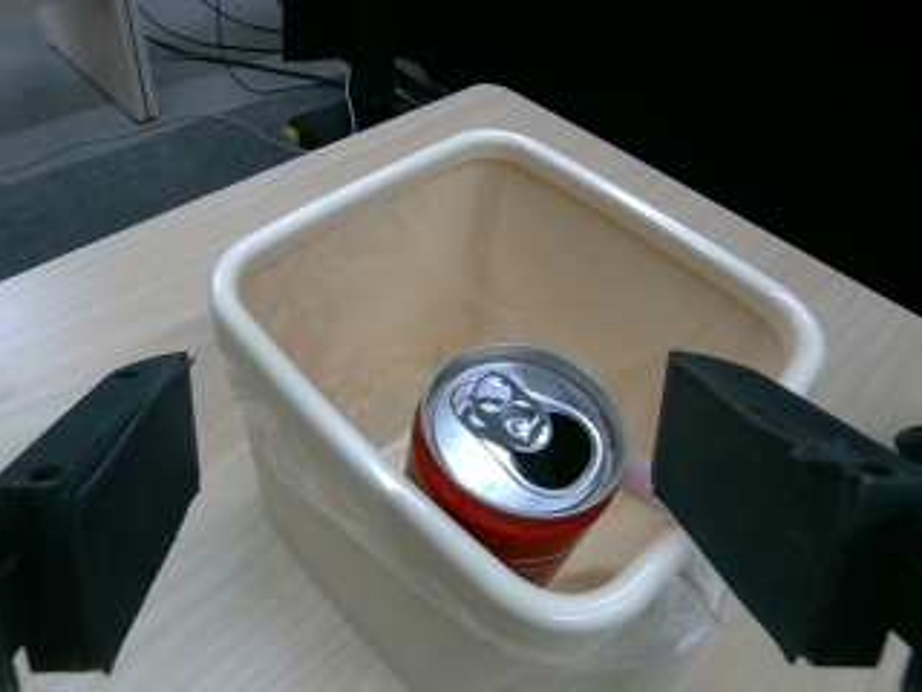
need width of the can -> 0.053 m
